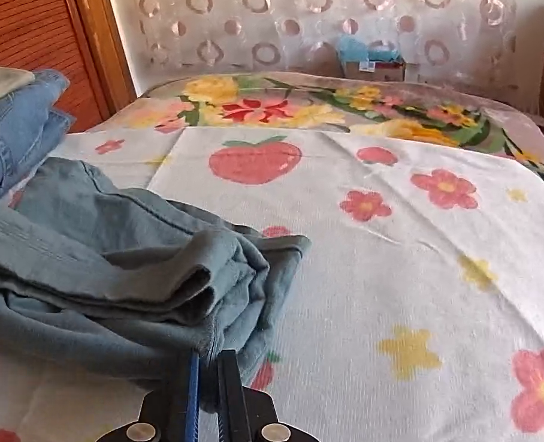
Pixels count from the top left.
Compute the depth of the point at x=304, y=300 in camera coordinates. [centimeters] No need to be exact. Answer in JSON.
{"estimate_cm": 22}

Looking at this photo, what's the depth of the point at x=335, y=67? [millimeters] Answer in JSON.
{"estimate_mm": 1779}

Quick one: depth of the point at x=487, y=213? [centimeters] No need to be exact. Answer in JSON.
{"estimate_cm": 27}

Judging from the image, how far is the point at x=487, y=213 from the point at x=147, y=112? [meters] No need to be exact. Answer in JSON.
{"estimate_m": 1.19}

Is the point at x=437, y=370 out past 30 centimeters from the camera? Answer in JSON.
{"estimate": false}

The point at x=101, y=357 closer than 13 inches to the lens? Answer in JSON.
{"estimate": true}

